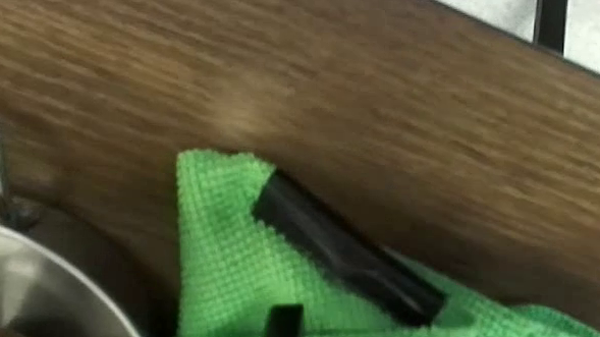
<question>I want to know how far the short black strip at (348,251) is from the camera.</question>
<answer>172mm from the camera.</answer>
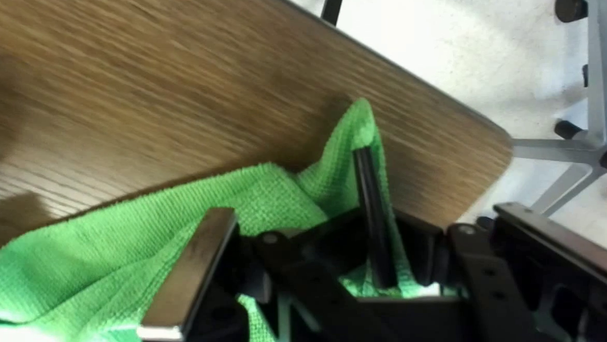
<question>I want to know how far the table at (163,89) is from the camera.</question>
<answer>146mm from the camera.</answer>
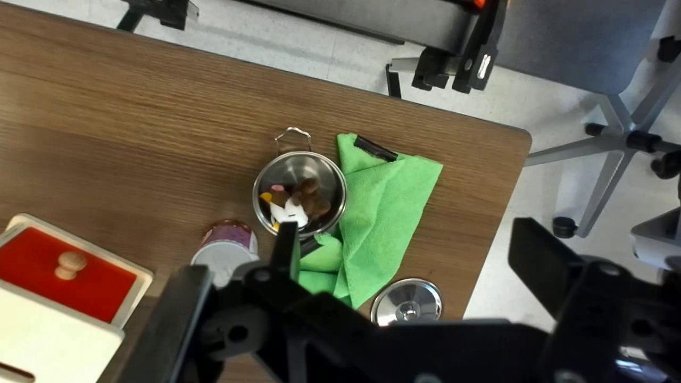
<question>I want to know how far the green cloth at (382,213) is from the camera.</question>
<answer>449mm from the camera.</answer>
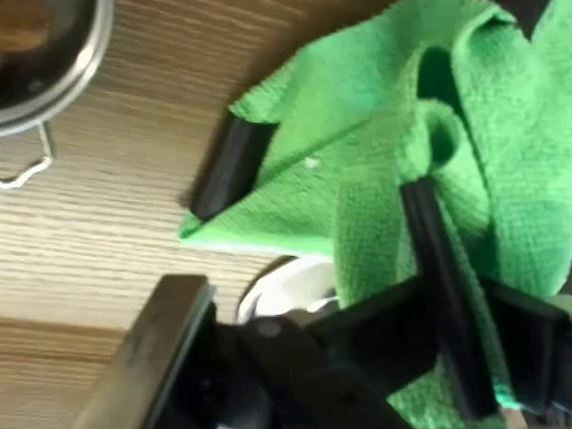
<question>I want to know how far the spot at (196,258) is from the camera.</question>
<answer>287mm from the camera.</answer>
